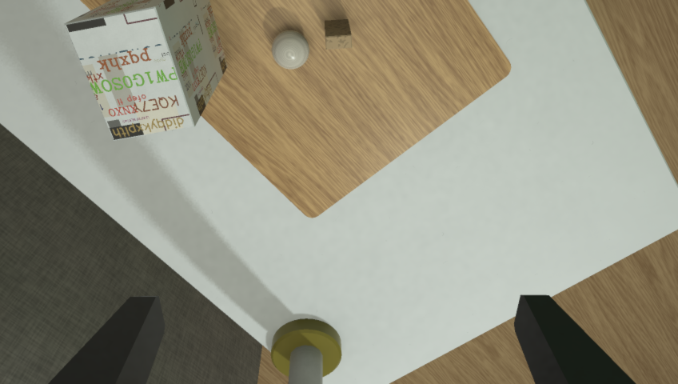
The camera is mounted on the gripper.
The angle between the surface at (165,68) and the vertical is 90 degrees.
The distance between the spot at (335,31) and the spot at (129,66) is 7in.
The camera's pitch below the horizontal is 60 degrees.
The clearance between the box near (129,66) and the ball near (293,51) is 2in.
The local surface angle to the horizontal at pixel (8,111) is 0 degrees.
